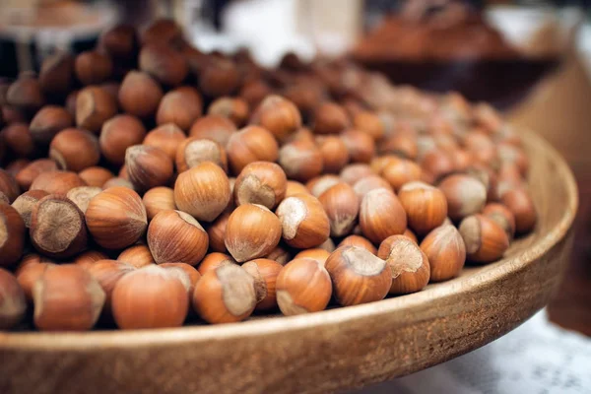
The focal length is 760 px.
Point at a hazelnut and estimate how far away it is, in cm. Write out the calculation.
Location: (150, 299)
Opposite edges: (111, 301), (188, 296)
Apparent size = sqrt((188 - 111)**2 + (301 - 296)**2) = 77 px
Real size ~ 2.0 cm
Distance from the camera = focal length * real size / apparent size = 760 * 2.0 / 77 = 19.7 cm
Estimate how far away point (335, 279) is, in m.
0.22
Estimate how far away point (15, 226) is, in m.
0.22
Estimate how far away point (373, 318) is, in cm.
19.2
